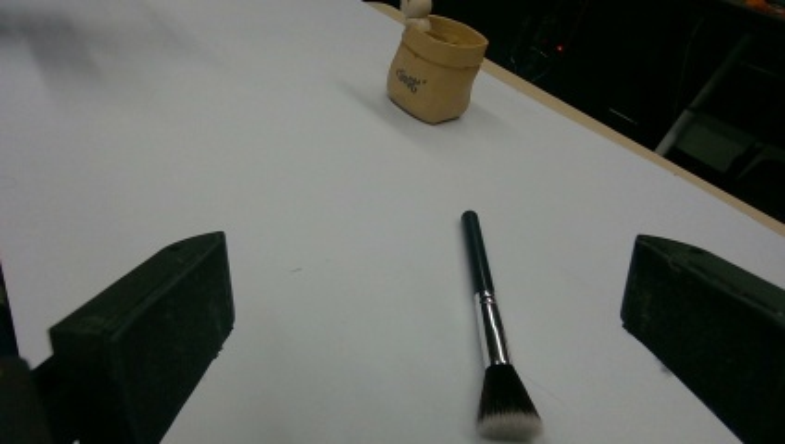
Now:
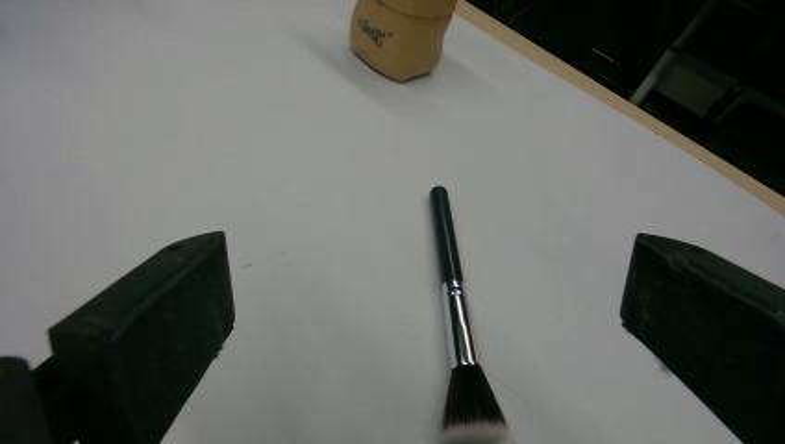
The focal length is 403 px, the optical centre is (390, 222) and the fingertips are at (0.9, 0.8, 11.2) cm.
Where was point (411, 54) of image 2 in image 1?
[443, 99]
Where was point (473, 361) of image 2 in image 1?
[505, 361]
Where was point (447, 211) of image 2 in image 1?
[478, 233]
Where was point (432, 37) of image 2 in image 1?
[461, 85]
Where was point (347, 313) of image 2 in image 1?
[386, 315]
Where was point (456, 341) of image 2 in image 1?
[489, 344]
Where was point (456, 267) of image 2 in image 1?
[487, 279]
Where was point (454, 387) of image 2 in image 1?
[488, 383]
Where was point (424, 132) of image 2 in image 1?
[455, 166]
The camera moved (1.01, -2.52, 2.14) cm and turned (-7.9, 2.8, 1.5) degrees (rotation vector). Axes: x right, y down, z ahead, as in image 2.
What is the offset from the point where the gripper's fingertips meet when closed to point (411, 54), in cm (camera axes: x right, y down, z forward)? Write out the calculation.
Same point in image 1: (443, 99)
Lens distortion: small
Corrected for the turn = (443, 99) rotated by (7.9, -2.8, -1.5) degrees = (421, 35)
Disparity in y = 35 - 54 = -19 px
Pixels from centre = 35 - 222 = -187 px
Depth = (focal length × move down - pixels from centre × move ahead) / disparity = (403 × (-2.52) - (-187) × 2.14) / (-19) = (-1015.56 - (-400.18)) / (-19) = -615.38 / (-19) = 32.4 cm
Right of the camera = (x - centre x) × depth / focal length = (411 - 390) × 32.4 / 403 = 1.7 cm
Down from the camera = (y - centre y) × depth / focal length = (54 - 222) × 32.4 / 403 = -13.5 cm
From the fingertips = (right, down, depth) - fingertips = (1.7, -13.5, 32.4) - (0.9, 0.8, 11.2) = (0.8, -14.3, 21.2) cm
Would the fingertips close on that exact spot? no
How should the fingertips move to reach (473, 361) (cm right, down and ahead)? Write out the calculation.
Same point in image 1: (505, 361)
Lens distortion: small
Corrected for the turn = (505, 361) rotated by (7.9, -2.8, -1.5) degrees = (483, 297)
Disparity in y = 297 - 361 = -64 px
Pixels from centre = 297 - 222 = 75 px
Depth = (focal length × move down - pixels from centre × move ahead) / disparity = (403 × (-2.52) - 75 × 2.14) / (-64) = (-1015.56 - 160.5) / (-64) = -1176.06 / (-64) = 18.4 cm
Right of the camera = (x - centre x) × depth / focal length = (473 - 390) × 18.4 / 403 = 3.8 cm
Down from the camera = (y - centre y) × depth / focal length = (361 - 222) × 18.4 / 403 = 6.3 cm
From the fingertips = (right, down, depth) - fingertips = (3.8, 6.3, 18.4) - (0.9, 0.8, 11.2) = (2.9, 5.5, 7.2) cm
Would the fingertips close on that exact spot? no
